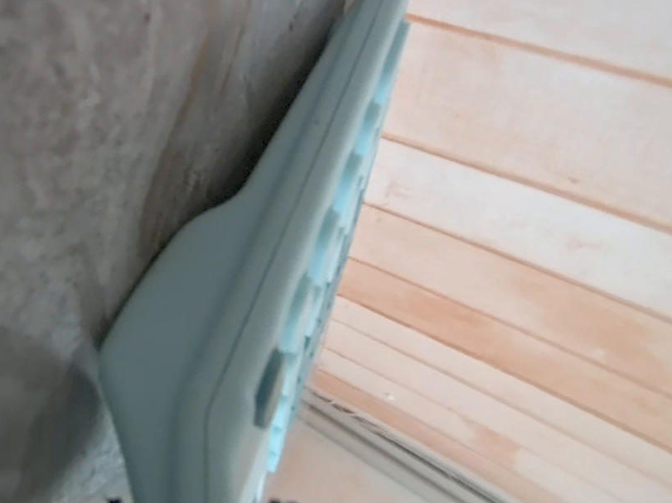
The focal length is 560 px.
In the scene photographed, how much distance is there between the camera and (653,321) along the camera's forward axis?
14.33 inches

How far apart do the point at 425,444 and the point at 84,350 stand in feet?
2.103

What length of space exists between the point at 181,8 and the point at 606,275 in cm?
32.4

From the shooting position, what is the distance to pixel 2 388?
0.209ft

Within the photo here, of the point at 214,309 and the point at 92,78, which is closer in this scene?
the point at 92,78

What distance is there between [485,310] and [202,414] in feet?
1.200

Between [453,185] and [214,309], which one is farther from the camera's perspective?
[453,185]

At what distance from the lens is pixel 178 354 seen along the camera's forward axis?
0.077 meters

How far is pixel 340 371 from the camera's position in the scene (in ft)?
2.032

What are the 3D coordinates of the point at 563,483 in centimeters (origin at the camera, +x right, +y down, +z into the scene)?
(19.5, 19.6, 59.4)

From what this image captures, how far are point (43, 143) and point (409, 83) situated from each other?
248 mm

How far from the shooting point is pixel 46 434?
0.262 ft

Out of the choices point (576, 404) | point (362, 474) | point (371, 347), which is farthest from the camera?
point (362, 474)

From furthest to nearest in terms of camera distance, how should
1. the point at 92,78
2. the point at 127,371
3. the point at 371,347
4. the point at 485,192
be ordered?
the point at 371,347 → the point at 485,192 → the point at 127,371 → the point at 92,78

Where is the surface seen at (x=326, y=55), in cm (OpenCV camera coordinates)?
(-0.3, -3.6, 11.1)

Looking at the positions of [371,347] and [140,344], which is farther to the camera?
[371,347]

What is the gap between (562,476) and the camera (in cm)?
58.4

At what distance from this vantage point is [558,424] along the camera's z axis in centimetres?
50.8

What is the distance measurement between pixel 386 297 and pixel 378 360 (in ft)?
0.386

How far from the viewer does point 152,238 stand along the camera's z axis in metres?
0.086

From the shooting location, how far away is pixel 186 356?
0.077 metres

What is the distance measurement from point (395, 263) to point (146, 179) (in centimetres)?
34.4

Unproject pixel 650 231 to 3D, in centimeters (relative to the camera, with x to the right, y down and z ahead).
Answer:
(14.2, -1.1, 31.0)
